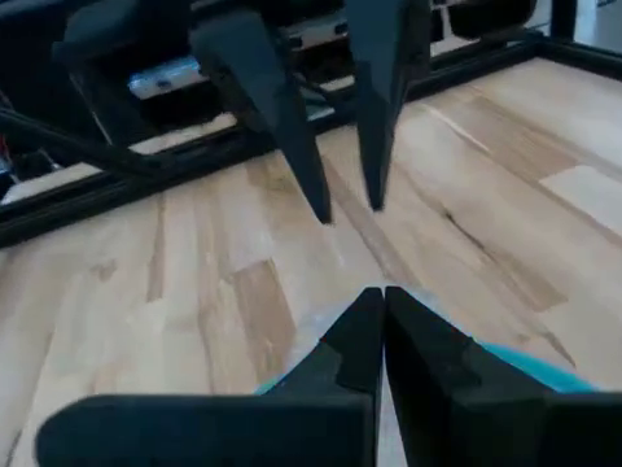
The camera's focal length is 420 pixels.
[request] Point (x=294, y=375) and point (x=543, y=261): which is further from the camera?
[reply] point (x=543, y=261)
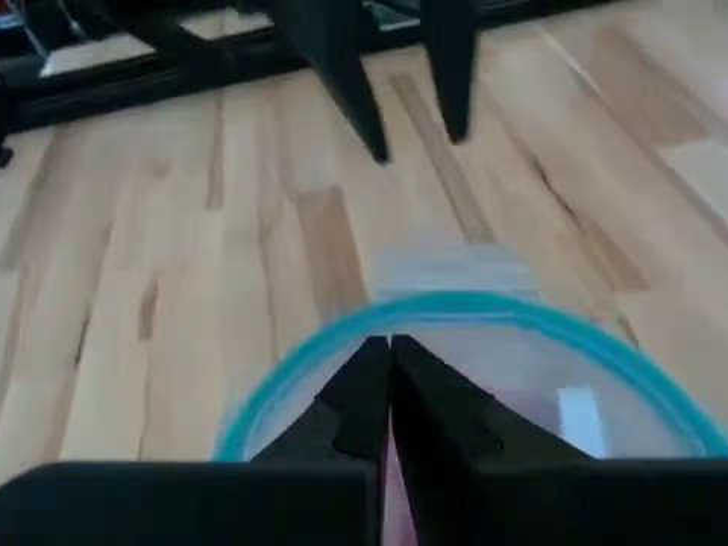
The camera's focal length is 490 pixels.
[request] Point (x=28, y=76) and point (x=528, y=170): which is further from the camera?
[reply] point (x=28, y=76)
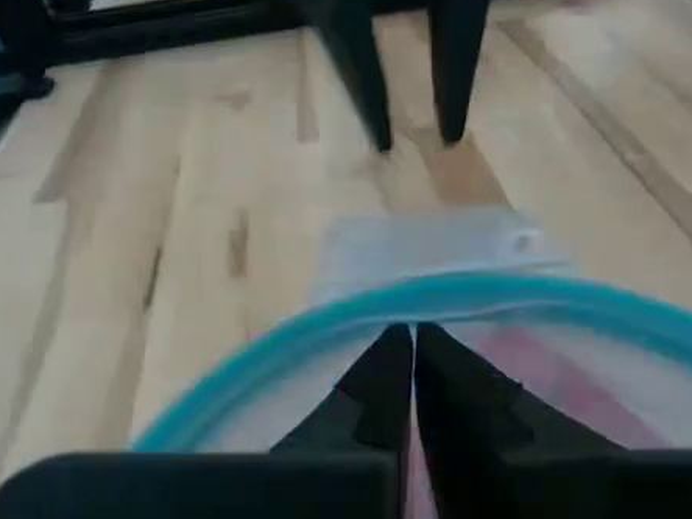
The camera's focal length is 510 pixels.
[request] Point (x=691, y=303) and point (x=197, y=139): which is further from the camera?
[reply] point (x=197, y=139)
